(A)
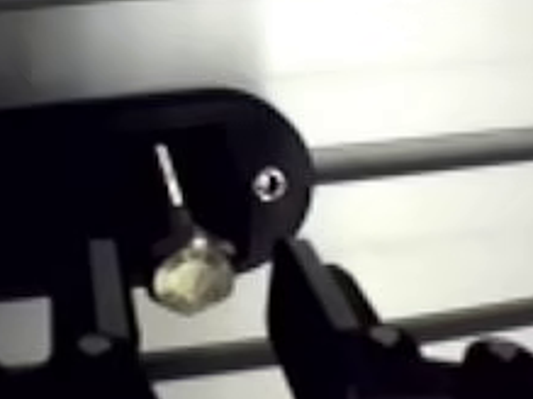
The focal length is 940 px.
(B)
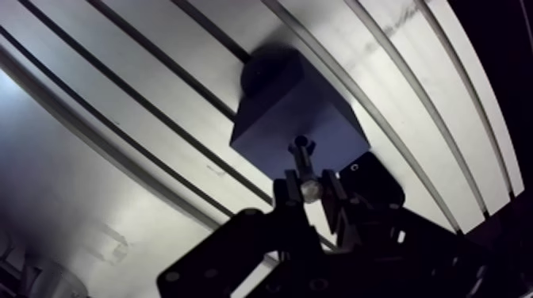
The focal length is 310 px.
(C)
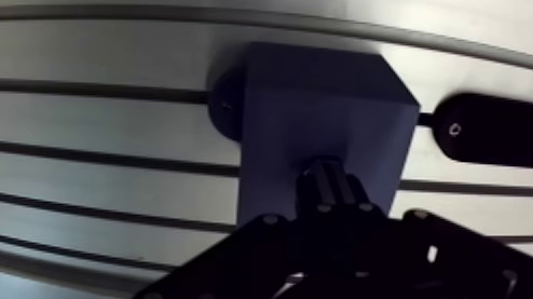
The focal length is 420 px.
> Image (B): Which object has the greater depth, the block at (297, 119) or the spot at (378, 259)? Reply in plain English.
The block at (297, 119), it's more distant.
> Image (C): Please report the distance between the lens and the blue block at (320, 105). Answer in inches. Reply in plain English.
6.6 inches from the camera.
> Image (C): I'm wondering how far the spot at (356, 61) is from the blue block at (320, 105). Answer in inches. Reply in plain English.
About 2.2 inches apart.
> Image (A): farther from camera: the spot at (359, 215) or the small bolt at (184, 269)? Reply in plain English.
That's the spot at (359, 215).
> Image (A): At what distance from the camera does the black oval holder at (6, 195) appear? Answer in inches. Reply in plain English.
Somewhere near 8.2 inches.
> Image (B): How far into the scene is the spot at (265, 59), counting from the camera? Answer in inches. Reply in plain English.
9.6 inches or so.
